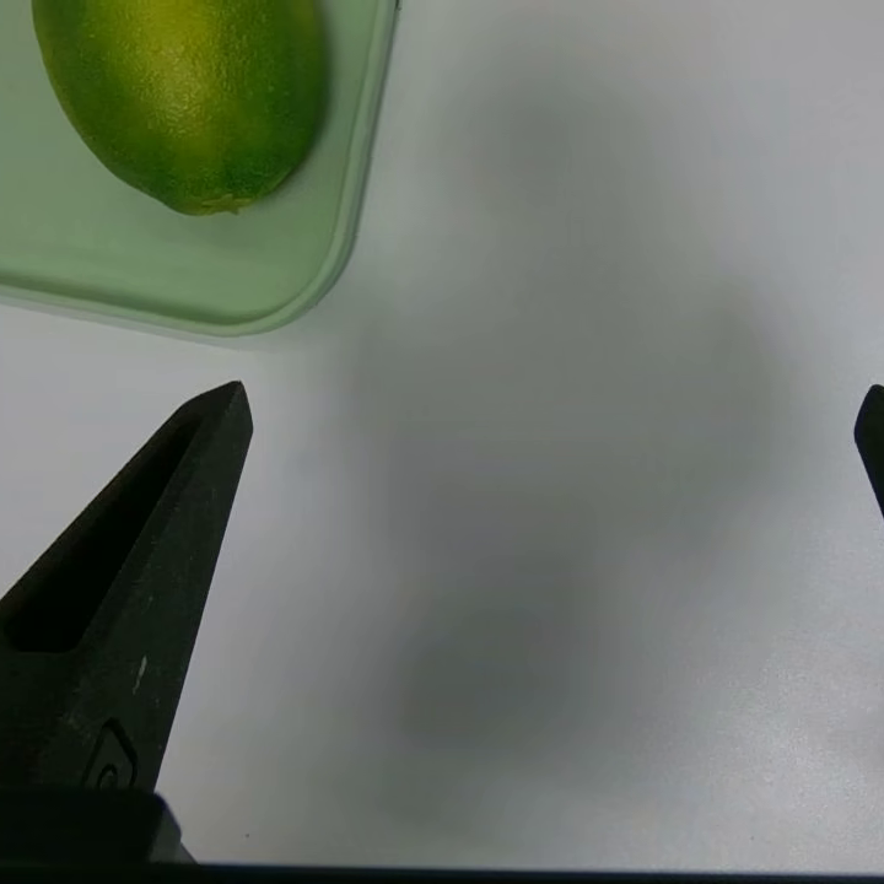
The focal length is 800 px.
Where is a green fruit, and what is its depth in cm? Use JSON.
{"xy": [188, 77], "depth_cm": 17.4}
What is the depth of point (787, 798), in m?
0.199
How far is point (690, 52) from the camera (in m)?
0.204
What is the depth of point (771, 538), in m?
0.200
